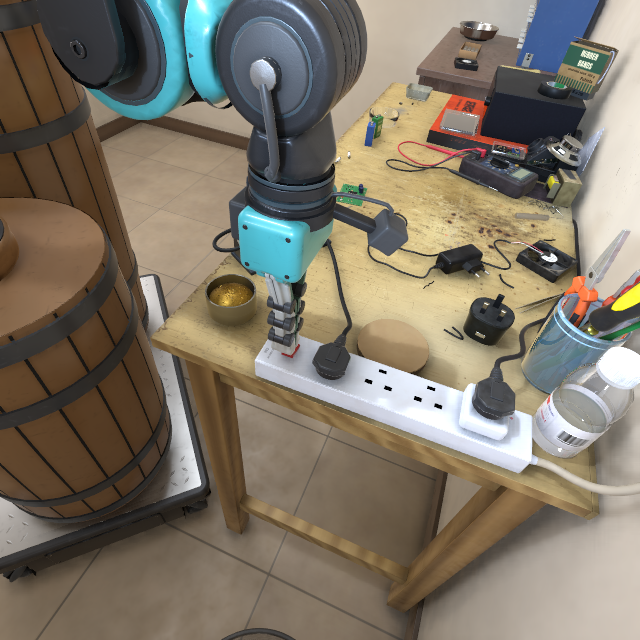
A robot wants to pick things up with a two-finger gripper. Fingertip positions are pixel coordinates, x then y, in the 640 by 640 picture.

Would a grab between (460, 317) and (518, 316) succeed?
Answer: Yes

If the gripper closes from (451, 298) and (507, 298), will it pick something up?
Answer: No

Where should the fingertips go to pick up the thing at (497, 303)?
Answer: [[462, 304], [518, 330]]

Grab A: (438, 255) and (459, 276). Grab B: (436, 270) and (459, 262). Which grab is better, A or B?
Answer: A

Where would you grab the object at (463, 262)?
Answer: [[429, 256], [454, 280]]

